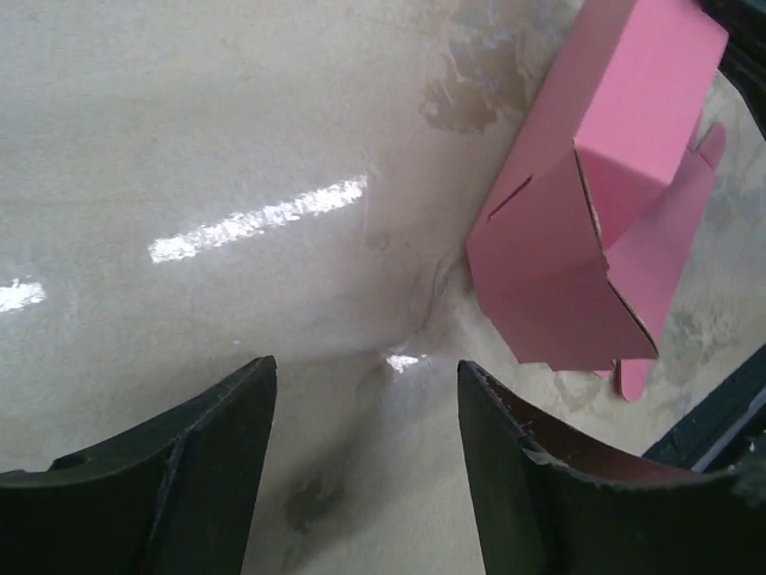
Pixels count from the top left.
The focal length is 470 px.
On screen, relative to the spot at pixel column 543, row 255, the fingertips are lower.
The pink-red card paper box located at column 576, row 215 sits 0.077 m from the gripper's fingertips.
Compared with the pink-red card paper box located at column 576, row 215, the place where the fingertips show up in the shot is lower.
